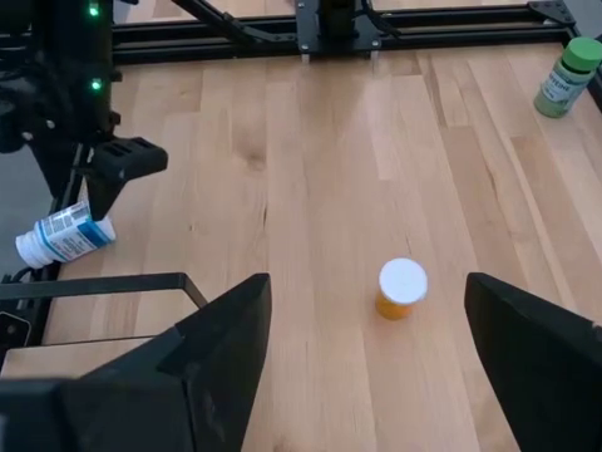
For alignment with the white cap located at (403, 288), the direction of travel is right.
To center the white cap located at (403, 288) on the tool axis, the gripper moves 5.7 cm to the right and 13.1 cm down.
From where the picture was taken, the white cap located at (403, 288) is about 37.2 cm away.
